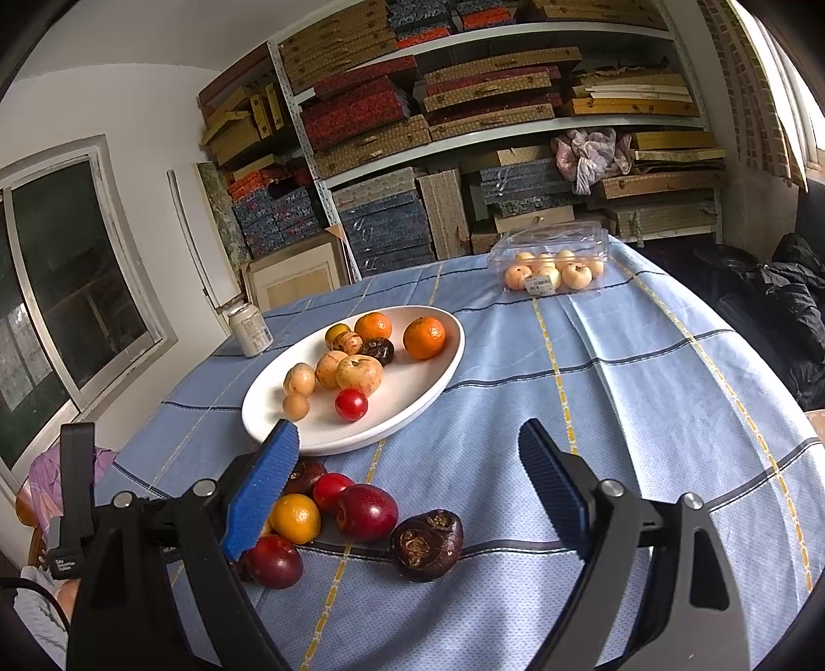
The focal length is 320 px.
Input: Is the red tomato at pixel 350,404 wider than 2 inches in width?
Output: No
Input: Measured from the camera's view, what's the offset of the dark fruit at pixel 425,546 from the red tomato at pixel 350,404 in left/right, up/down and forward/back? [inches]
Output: Right 2.4 inches, then down 2.3 inches, then back 4.9 inches
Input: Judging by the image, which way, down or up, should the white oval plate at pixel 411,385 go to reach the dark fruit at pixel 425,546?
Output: Down
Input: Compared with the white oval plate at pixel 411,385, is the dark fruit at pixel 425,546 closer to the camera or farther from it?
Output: Closer
